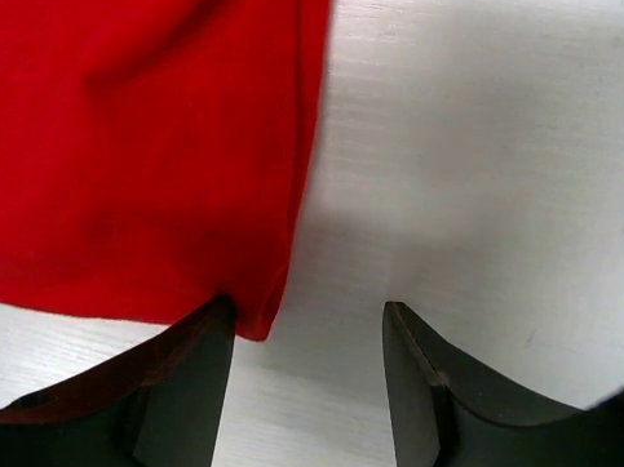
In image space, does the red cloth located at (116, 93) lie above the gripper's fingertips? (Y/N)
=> Y
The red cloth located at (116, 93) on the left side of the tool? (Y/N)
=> Y
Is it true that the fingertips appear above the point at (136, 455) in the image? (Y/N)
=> Y
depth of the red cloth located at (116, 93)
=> approximately 12.9 centimeters
